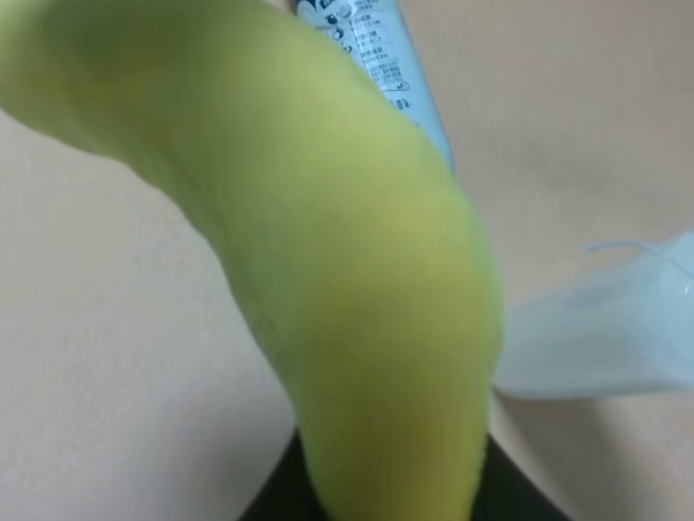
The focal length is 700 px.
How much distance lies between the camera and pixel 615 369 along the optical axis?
238 mm

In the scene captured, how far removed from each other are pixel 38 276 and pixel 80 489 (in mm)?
96

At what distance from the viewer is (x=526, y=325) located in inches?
11.97

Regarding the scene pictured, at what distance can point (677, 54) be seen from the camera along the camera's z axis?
402 mm

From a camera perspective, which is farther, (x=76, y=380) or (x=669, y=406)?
(x=669, y=406)

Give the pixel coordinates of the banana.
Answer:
[330,247]

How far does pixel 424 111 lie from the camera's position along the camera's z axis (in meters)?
0.303

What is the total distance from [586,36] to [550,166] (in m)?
0.083

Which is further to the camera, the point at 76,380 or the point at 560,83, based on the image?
the point at 560,83

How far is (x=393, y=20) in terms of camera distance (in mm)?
311

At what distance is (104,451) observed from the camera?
1.014ft

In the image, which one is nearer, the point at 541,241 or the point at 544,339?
the point at 544,339

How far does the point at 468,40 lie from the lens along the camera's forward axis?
1.249 ft

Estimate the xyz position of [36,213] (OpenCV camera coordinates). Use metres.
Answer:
(-0.143, -0.022, 0.328)

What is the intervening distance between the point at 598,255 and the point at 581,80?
9.9 cm

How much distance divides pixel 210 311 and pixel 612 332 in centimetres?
18.1

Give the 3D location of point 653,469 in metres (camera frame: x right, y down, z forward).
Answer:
(0.151, 0.103, 0.349)

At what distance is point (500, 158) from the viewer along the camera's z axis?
1.210 ft
